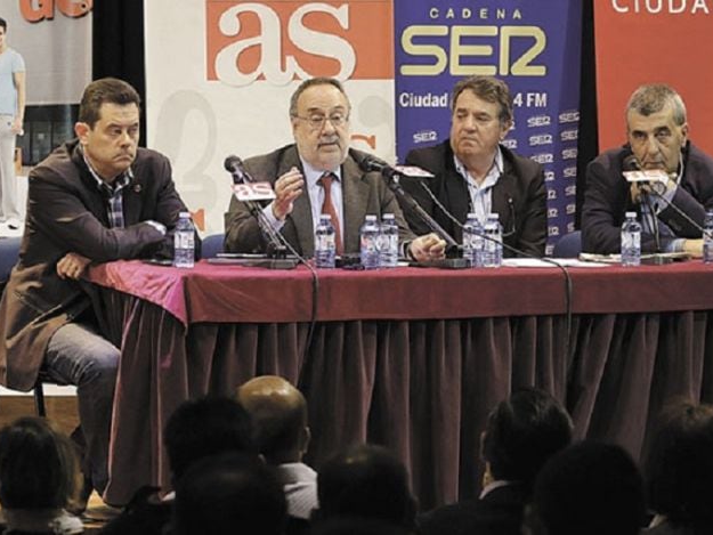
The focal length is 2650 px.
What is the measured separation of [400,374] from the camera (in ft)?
24.6

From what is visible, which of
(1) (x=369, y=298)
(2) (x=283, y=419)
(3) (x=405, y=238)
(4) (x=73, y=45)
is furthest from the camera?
(4) (x=73, y=45)

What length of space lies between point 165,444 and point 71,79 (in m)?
6.31

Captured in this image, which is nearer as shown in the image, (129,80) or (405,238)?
(405,238)

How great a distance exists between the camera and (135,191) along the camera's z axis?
8957 millimetres

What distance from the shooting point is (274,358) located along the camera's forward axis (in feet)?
24.0

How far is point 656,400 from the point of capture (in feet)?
26.3

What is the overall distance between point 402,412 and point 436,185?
7.18ft

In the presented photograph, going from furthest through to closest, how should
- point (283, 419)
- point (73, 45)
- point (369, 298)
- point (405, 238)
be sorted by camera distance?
1. point (73, 45)
2. point (405, 238)
3. point (369, 298)
4. point (283, 419)

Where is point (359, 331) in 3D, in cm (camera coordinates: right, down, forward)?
(1, 18, 743)

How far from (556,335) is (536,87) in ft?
12.5

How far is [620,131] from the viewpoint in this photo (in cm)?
1121

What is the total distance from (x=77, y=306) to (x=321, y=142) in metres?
1.02

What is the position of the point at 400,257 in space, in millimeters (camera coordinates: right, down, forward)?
(148, -34, 8802)

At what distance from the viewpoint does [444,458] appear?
757 centimetres

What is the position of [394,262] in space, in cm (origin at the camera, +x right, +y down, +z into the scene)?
(11, -1, 805)

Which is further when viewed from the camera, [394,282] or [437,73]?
[437,73]

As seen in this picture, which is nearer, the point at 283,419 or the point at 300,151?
the point at 283,419

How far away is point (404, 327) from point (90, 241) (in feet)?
4.33

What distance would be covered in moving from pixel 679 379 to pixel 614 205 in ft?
5.32

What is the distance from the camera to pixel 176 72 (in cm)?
1108

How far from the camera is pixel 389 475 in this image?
408 centimetres

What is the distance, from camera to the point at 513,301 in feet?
25.1
